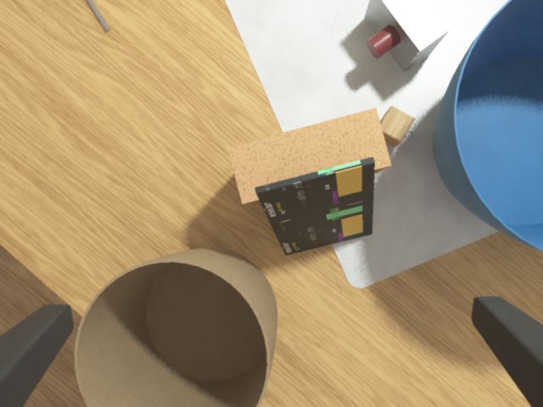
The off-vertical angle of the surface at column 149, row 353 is 3°.
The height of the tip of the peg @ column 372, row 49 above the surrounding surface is 0.9 inches.
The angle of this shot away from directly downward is 5°.
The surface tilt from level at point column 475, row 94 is 0°.
